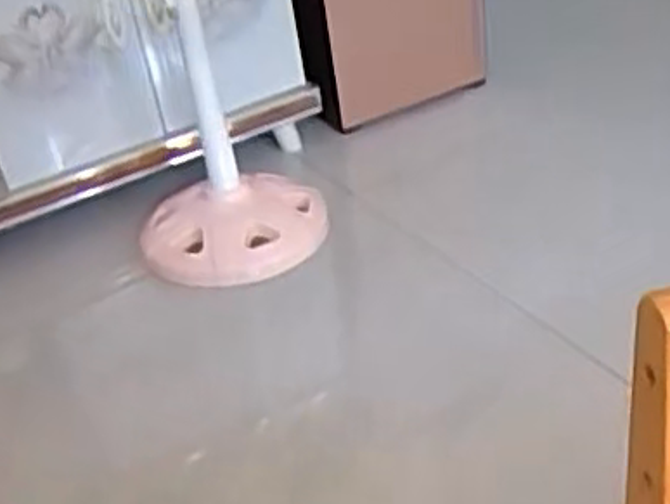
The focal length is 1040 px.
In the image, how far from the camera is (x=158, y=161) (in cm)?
161.6

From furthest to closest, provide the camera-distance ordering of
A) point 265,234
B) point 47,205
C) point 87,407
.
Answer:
point 87,407, point 47,205, point 265,234

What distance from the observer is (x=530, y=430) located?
164.7 centimetres

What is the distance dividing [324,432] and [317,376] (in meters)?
0.11

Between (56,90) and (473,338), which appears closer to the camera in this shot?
(56,90)

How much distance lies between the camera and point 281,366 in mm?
1772

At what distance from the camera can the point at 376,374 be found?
1720 millimetres

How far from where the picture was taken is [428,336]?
5.535 feet

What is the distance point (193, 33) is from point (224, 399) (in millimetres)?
640

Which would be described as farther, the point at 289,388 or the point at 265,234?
the point at 289,388

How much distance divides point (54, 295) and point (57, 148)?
0.961ft

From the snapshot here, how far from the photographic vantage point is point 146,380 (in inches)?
71.82

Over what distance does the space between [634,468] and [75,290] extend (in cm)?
137.8

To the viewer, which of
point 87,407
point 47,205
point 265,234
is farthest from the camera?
point 87,407

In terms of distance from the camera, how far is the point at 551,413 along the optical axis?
5.326ft

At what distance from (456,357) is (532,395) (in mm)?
138

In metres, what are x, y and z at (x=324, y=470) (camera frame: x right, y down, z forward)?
(-0.019, 0.388, 1.812)

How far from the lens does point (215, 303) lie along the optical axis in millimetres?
1782

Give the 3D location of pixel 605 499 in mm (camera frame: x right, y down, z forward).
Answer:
(438, 401, 1623)

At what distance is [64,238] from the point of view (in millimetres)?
1710

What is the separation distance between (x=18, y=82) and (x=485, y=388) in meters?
0.82

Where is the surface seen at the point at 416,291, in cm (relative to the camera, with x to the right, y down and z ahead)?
(13.3, 6.7, 168.5)
